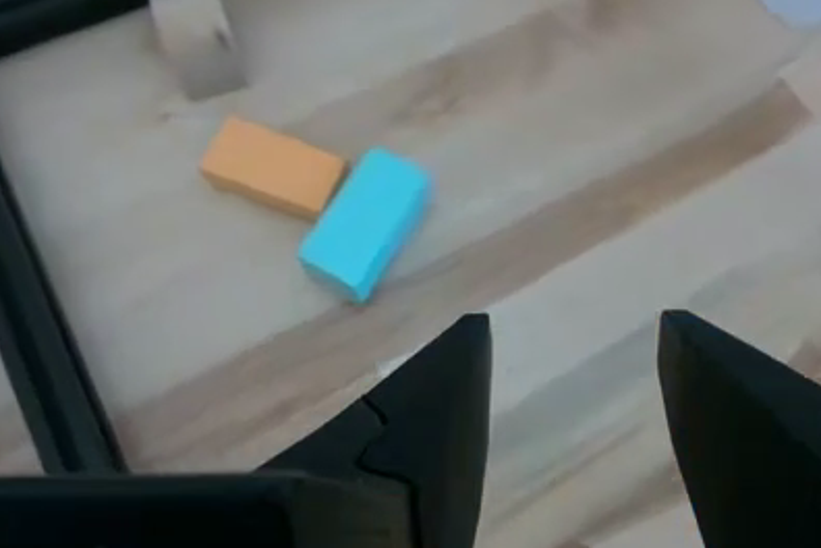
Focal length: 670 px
open gripper how much for the orange block located at [272, 169]?

3.3 centimeters

Give the 3D distance separating the tan block located at [195, 38] and the light blue block located at [361, 225].

12.6 centimeters

how long is the thing, the orange block located at [272, 169]

6.1 centimeters

Give the depth of the orange block located at [272, 169] relative to the camera.

30.8 centimeters

